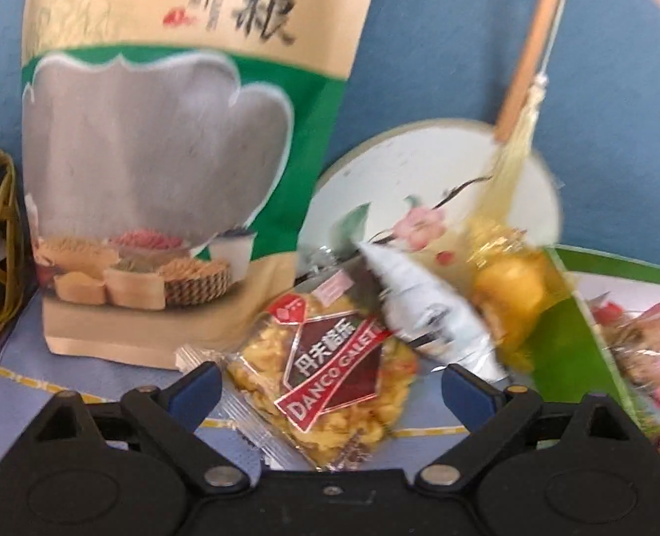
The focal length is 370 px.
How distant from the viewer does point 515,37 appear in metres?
0.174

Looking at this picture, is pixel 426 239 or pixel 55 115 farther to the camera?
pixel 426 239

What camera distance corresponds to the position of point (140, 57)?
10.8 centimetres

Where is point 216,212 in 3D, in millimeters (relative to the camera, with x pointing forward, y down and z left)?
(150, -24, 48)

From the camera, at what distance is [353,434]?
0.153 metres

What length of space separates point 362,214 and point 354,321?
0.065m

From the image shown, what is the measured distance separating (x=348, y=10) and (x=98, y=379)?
211mm

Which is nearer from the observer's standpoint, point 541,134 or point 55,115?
point 55,115

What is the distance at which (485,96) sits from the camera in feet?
0.619

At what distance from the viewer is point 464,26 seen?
0.170m

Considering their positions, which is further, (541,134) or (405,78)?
(541,134)

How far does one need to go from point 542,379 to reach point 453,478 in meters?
0.200

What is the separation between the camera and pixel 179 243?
0.478ft

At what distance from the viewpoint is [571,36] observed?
0.175 meters

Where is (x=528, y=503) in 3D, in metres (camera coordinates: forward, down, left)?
(0.047, 0.040, -0.034)

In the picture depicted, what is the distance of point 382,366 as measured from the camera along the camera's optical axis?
0.589 ft

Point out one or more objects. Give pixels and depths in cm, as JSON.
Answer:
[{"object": "biscuit packet", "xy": [326, 378], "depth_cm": 16.2}]
